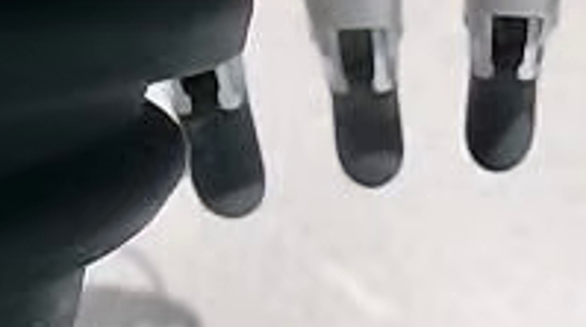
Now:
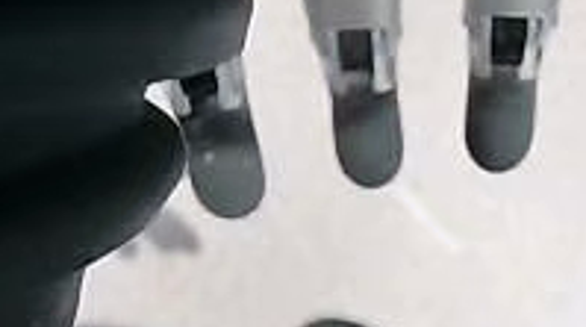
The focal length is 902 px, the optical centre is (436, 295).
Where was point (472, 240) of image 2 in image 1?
out of view
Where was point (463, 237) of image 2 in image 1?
out of view
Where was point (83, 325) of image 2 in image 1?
out of view
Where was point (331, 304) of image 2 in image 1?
out of view
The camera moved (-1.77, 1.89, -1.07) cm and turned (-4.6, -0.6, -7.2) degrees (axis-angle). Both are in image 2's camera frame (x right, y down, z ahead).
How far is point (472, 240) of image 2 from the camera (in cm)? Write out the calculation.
In image 1: out of view, so can't triangulate
Depth ~ 58.5 cm
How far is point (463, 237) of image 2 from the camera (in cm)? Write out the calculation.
In image 1: out of view, so can't triangulate
Depth ~ 58.5 cm
